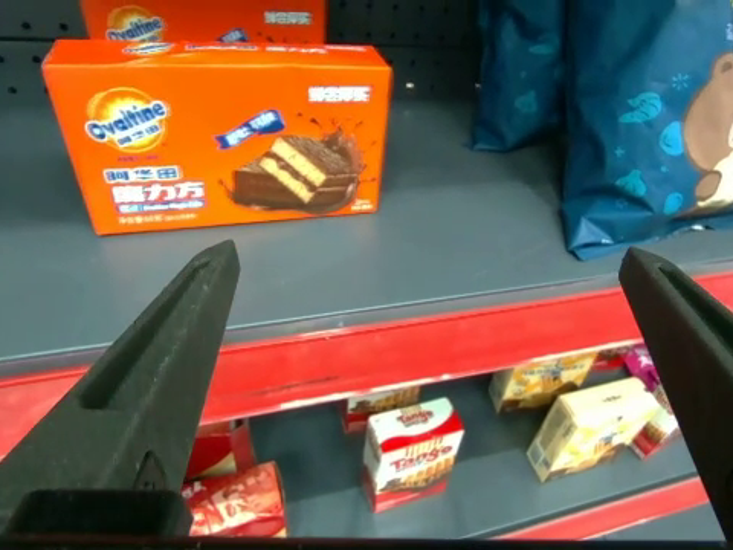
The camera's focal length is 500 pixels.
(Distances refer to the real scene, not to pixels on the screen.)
[request] How far is it from point x=553, y=167 over to point x=87, y=223?
[reply] 35.3 centimeters
[request] I want the one farther from the camera, point x=119, y=263 or point x=545, y=488.
[reply] point x=545, y=488
[request] What's the straight distance from point x=350, y=320 over to point x=545, y=488?
[reply] 49.9 centimeters
[request] distance camera point x=350, y=320
[reply] 27.6 centimeters
[request] Estimate the distance that separates point x=429, y=405 and point x=119, y=263.
[reply] 36.5 centimeters
[request] Point x=87, y=223 or point x=429, y=405, farther from camera?
[reply] point x=429, y=405
